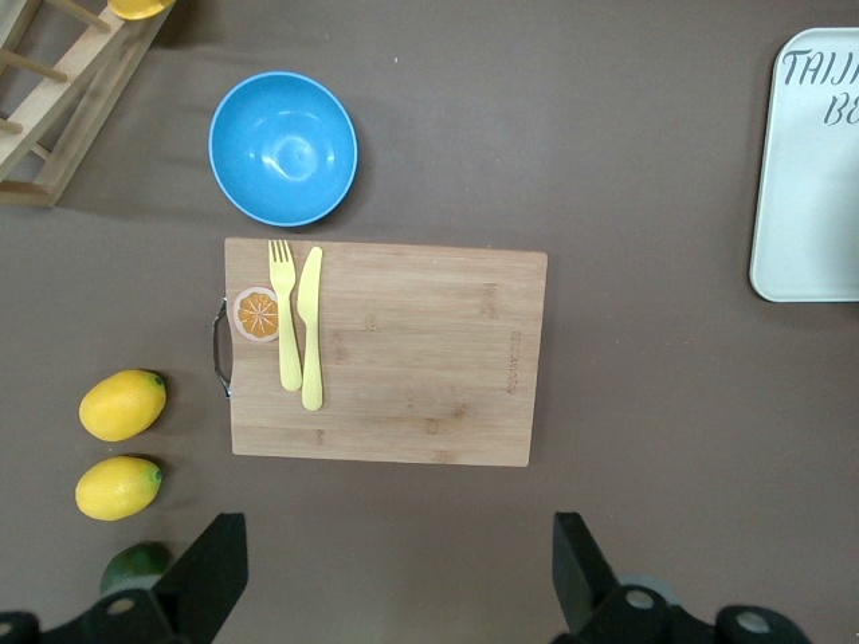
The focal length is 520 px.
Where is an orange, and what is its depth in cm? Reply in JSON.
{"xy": [255, 307], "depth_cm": 53.7}
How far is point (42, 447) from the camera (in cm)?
58.2
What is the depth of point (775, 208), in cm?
53.8
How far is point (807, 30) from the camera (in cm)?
50.6
